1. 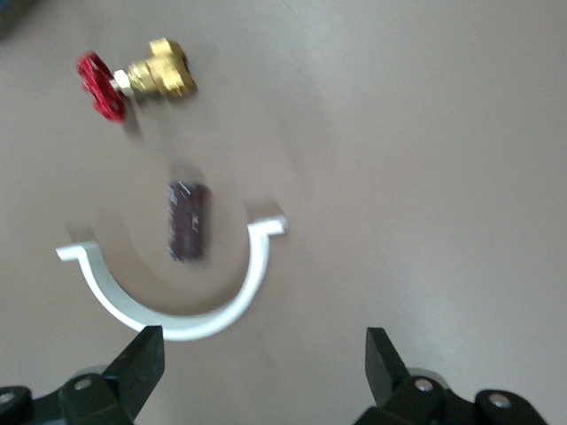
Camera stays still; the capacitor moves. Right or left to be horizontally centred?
right
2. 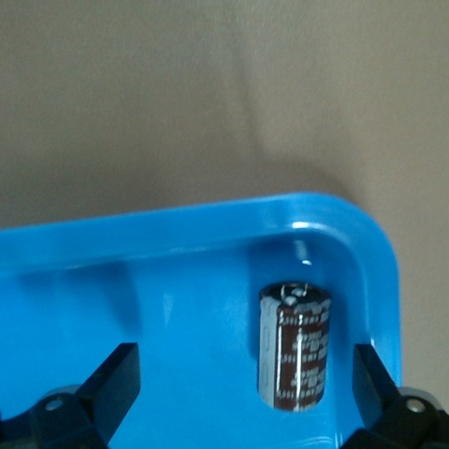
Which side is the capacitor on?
right
